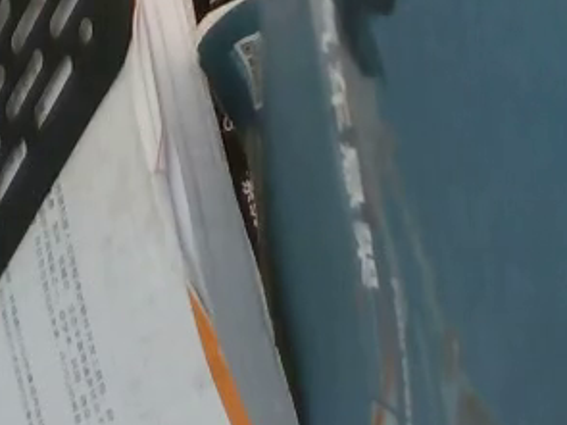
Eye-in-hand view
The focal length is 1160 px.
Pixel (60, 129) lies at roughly 323 mm from the camera.
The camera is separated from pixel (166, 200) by 288 mm.
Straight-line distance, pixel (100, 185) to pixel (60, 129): 25 mm.
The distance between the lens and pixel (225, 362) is 272 mm.
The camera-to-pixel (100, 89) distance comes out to 308 mm.
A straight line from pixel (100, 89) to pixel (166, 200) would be 41 mm long.
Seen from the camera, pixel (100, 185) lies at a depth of 309 mm.
